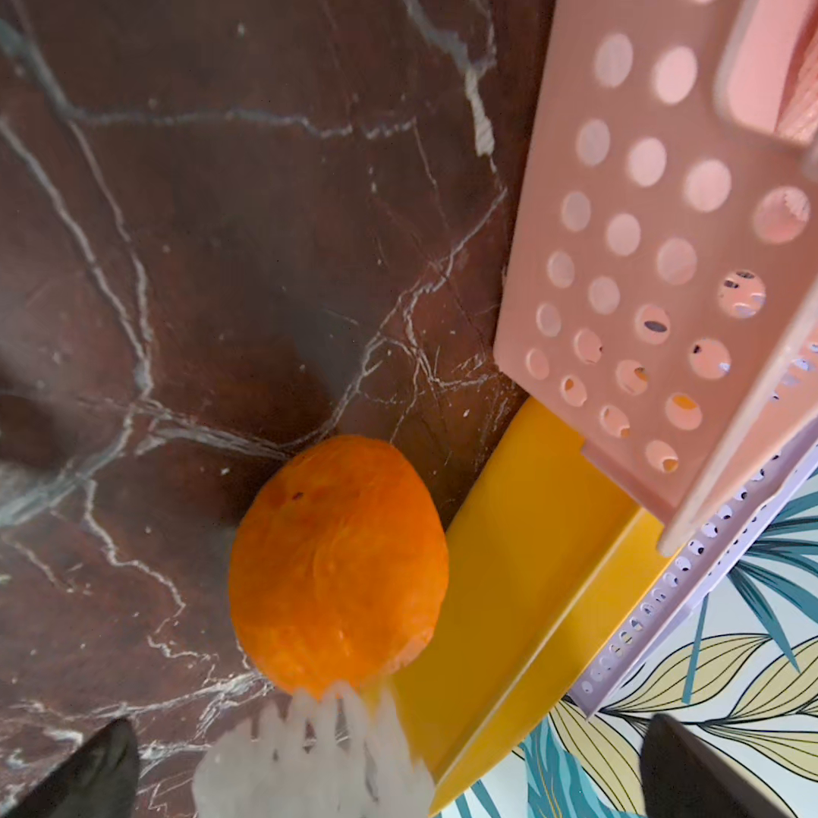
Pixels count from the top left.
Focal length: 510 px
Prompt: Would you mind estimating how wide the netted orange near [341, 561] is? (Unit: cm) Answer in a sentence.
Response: In reality, the netted orange near [341, 561] is 5.7cm wide.

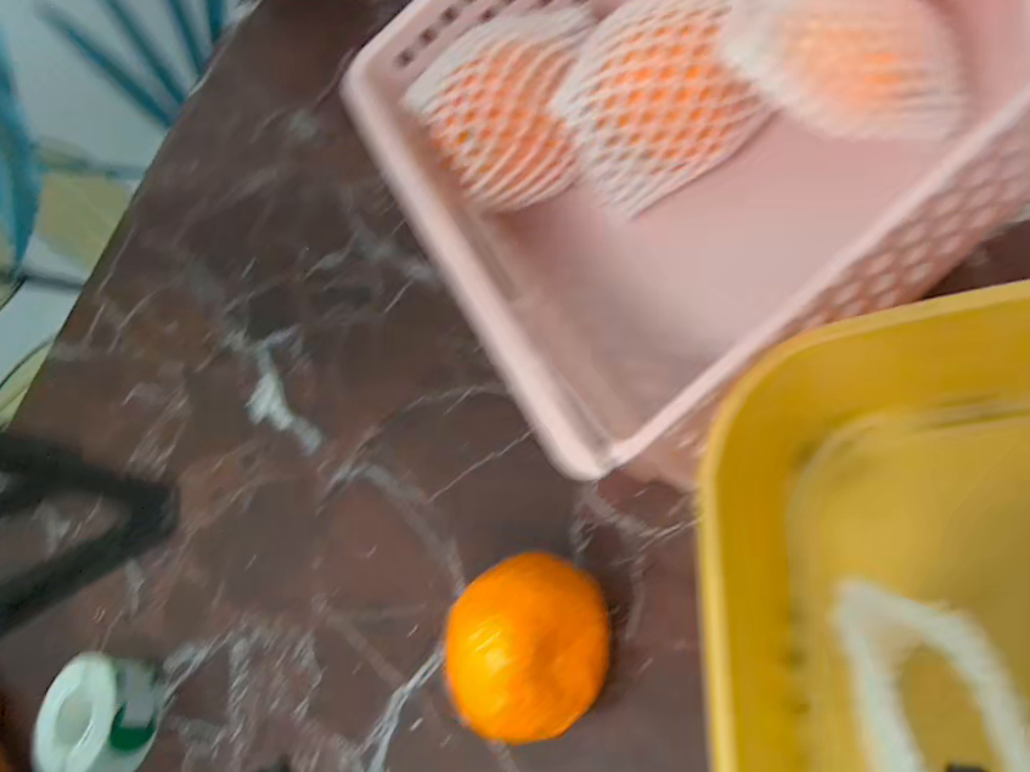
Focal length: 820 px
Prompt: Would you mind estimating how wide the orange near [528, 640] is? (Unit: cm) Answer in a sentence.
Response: In reality, the orange near [528, 640] is 6.0cm wide.

